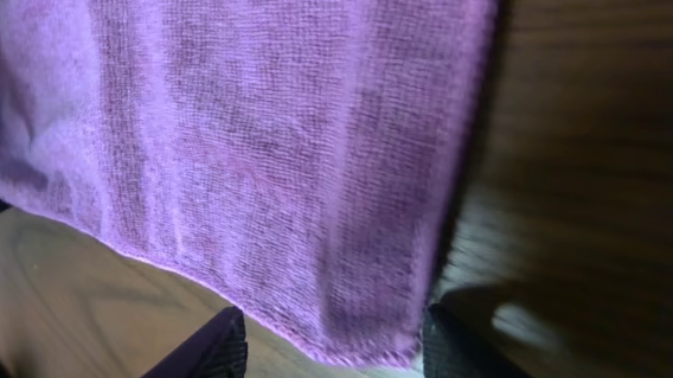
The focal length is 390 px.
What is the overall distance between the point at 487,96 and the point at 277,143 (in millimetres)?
59

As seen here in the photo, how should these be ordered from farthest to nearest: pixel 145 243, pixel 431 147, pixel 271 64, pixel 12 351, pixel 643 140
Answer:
pixel 12 351, pixel 145 243, pixel 271 64, pixel 431 147, pixel 643 140

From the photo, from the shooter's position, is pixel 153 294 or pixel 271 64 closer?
pixel 271 64

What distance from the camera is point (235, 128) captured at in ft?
0.395

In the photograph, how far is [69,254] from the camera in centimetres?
22.0

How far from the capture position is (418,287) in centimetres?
9.5

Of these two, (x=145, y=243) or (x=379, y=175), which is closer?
(x=379, y=175)

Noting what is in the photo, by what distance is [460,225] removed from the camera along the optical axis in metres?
0.087

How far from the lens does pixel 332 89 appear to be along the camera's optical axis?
10.0 cm

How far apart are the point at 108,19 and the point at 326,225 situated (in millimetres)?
123

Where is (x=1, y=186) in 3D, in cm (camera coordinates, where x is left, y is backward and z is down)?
(21.3, -23.9, -0.1)

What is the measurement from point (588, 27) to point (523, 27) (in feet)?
0.035

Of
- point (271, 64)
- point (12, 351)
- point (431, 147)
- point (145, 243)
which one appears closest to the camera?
point (431, 147)

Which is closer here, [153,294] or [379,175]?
[379,175]

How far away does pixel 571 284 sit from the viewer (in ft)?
0.252

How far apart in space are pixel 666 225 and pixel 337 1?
0.082 m

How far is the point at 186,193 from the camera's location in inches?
5.57

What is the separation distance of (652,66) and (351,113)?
0.192 ft

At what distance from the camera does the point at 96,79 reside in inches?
6.30

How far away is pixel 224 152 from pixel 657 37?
0.110 m

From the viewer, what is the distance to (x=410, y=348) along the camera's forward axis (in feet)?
0.323

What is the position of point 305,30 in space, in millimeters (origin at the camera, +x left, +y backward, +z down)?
(8, -101, -42)

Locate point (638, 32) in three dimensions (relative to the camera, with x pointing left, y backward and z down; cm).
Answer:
(-5.0, -6.5, -2.6)
